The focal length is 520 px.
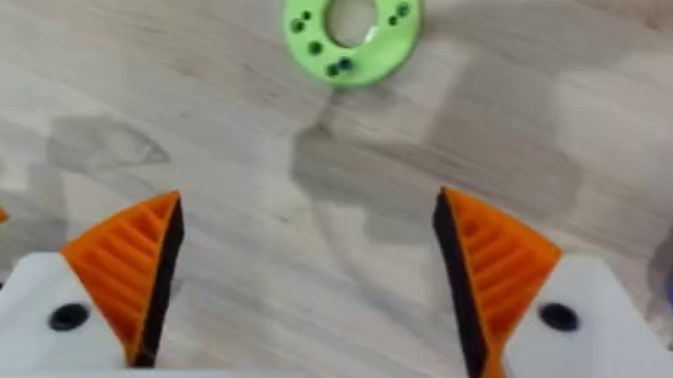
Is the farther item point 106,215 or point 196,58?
point 106,215

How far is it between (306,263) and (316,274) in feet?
0.039

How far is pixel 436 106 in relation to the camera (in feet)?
1.182

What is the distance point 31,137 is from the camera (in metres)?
0.410

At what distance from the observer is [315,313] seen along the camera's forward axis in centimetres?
41.2

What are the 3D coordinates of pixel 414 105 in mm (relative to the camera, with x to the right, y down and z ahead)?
(53, -58, 362)

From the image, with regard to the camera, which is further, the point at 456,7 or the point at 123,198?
the point at 123,198

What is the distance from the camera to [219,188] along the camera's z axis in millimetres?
398

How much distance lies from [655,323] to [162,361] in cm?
38.4

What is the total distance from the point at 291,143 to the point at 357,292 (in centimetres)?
12.6

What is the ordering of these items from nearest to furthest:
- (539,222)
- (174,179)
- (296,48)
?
(296,48)
(539,222)
(174,179)

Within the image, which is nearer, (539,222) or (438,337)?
(539,222)

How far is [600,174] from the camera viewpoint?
357 mm

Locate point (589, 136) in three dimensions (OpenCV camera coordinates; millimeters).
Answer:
(165, -35, 352)

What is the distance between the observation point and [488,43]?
0.346 meters

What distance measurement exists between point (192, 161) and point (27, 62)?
0.156m

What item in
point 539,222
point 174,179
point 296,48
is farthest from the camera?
point 174,179

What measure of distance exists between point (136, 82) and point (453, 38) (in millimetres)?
235

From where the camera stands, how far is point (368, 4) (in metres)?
0.347

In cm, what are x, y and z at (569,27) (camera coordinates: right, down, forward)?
(14.7, -10.3, 33.7)

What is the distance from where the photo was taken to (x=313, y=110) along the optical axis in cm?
37.3

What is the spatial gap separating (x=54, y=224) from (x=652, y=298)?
0.464m

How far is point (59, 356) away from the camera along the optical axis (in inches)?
4.91
